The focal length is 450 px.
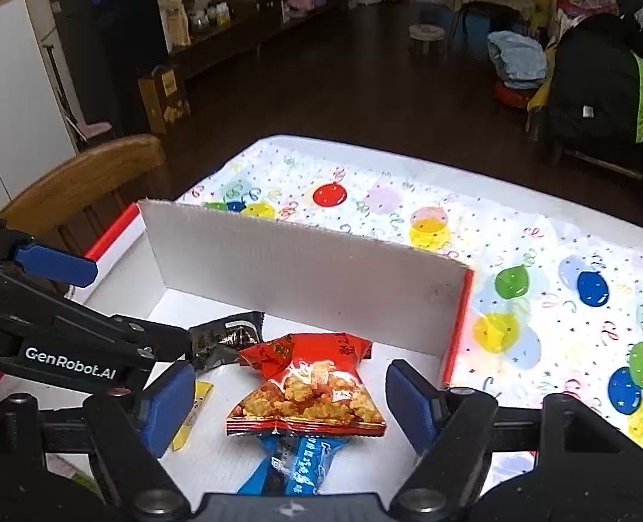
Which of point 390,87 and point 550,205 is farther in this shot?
point 390,87

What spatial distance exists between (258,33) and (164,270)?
9.386 ft

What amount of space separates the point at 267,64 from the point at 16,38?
5.664 feet

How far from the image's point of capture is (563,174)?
1.724 meters

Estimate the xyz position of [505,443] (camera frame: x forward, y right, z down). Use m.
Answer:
(0.084, 0.039, 0.038)

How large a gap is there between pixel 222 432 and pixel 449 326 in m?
0.188

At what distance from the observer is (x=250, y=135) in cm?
207.5

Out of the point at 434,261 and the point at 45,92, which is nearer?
the point at 434,261

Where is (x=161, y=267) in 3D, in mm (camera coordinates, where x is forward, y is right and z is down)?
(403, -149, 6)

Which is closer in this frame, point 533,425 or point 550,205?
point 533,425

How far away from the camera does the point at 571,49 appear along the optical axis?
140.5 cm

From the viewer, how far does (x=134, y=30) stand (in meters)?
1.860

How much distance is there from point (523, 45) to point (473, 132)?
684 millimetres

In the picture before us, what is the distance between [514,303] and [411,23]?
3665mm

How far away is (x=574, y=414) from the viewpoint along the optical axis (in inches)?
3.11

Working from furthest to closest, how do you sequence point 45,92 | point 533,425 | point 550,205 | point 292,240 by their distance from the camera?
point 45,92 > point 550,205 > point 292,240 > point 533,425

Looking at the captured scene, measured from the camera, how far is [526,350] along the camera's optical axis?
35.6cm

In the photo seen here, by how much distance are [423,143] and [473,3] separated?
1.593 metres

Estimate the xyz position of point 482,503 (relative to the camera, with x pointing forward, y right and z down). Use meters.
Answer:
(0.055, 0.023, 0.034)

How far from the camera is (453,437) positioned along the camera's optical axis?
0.075 m

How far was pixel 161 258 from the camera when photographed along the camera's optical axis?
394 millimetres

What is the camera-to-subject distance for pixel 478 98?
228.9cm

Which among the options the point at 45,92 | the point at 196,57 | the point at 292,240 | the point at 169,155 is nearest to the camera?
the point at 292,240
